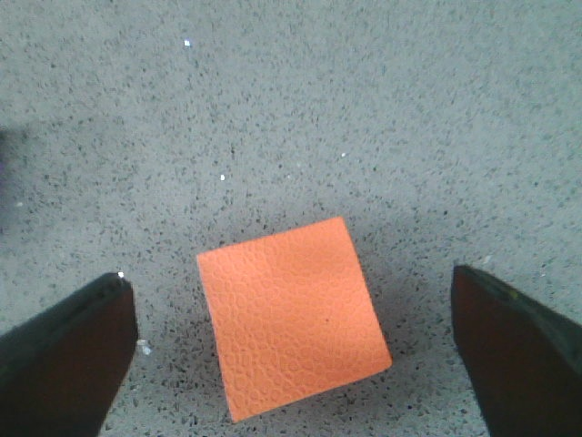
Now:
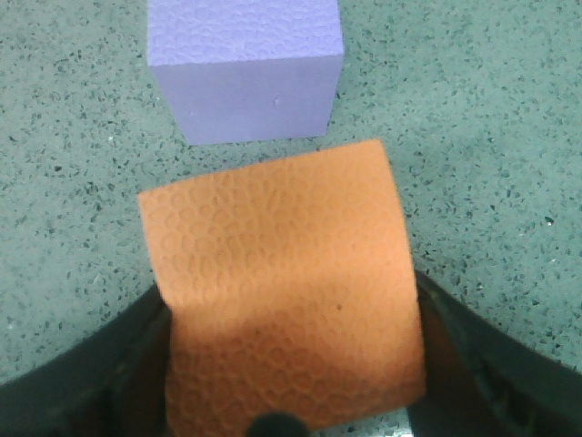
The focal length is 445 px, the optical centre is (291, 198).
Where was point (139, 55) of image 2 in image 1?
out of view
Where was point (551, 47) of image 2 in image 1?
[200, 195]
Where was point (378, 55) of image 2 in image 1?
[50, 195]
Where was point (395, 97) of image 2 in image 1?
[50, 234]
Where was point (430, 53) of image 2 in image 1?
[95, 196]
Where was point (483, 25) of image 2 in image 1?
[148, 174]
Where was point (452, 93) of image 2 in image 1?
[102, 232]
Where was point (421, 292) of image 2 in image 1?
on the gripper
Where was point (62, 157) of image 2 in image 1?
out of view
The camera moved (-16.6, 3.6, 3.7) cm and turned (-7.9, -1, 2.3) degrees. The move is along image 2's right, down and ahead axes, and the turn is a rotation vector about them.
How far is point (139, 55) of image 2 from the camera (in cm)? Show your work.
Match in image 1: out of view, so can't triangulate
Depth ~ 20.4 cm
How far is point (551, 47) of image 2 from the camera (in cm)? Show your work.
Match in image 1: (200, 195)
Lens distortion: small
Corrected for the turn = (200, 195) rotated by (7.9, 1, -2.3) degrees = (206, 137)
Parallax in x = 206 - 551 = -345 px
Pixels from centre = 206 - 291 = -85 px
Depth = (focal length * move right - pixels from centre * move ahead) / parallax = (445 * (-16.6) - (-85) * 3.7) / (-345) = (-7387 - (-314.5)) / (-345) = -7072.5 / (-345) = 20.5 cm
